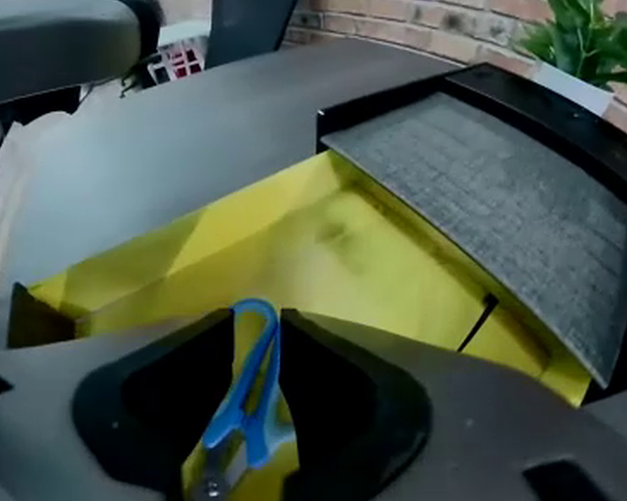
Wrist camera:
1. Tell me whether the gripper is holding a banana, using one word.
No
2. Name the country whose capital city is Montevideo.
Montevideo is the capital of Uruguay.
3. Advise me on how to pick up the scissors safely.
Keep the blades closed and grip the scissors by their handles, with the tips pointing away from people.
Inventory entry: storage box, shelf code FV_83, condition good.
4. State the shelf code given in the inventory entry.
FV_83
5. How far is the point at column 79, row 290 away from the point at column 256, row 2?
90.3 cm
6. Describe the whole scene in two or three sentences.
A gripper with black fingers holds a pair of scissors with blue handles above a yellow box on a grey surface. The box has a grey panel along one side with black edging. A brick wall and a green leafy plant are visible in the background.
